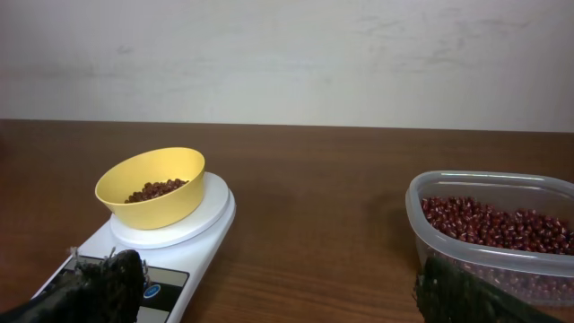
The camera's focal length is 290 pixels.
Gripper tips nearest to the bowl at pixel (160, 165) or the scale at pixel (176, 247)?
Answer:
the scale
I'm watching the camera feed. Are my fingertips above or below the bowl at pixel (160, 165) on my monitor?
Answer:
below
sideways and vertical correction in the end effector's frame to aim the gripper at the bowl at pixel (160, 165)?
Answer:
0.167 m left, 0.094 m down
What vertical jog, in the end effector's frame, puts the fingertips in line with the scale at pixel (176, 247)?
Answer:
0.141 m down
